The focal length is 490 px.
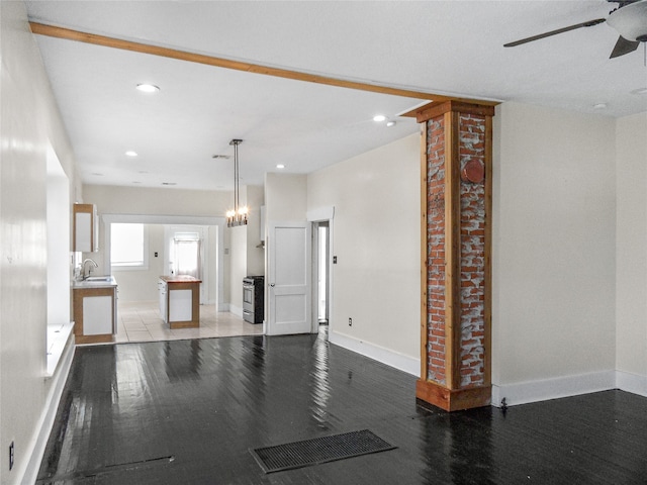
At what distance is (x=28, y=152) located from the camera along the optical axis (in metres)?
2.94

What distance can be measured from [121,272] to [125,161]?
231 inches

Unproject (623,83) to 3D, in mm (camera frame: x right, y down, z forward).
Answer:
(2388, -1269, 3941)

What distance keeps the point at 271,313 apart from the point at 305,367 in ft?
7.72

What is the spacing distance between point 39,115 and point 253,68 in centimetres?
151

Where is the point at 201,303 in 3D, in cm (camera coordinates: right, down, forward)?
(-316, 158, 1281)

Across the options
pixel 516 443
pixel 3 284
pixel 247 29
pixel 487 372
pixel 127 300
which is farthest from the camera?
pixel 127 300

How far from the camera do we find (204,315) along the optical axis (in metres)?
10.7

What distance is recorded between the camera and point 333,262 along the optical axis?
7.55m

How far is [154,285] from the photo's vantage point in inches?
507

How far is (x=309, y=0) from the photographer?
2611 mm

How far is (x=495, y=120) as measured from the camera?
451 centimetres

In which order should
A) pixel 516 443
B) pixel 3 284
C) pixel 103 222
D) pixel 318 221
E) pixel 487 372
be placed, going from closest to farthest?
1. pixel 3 284
2. pixel 516 443
3. pixel 487 372
4. pixel 318 221
5. pixel 103 222

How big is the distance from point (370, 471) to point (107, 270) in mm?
8439

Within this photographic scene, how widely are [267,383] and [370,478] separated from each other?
2.36 m

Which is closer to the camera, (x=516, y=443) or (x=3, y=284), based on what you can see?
(x=3, y=284)

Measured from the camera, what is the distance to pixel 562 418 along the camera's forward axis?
4.12m

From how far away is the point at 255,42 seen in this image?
316 cm

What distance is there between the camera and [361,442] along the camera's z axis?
3.63 m

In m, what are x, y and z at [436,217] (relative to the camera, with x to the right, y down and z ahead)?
(1.03, -0.23, 4.50)

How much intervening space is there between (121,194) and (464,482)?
30.1 feet

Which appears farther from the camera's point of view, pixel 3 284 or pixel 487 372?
pixel 487 372

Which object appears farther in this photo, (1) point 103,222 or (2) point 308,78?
(1) point 103,222
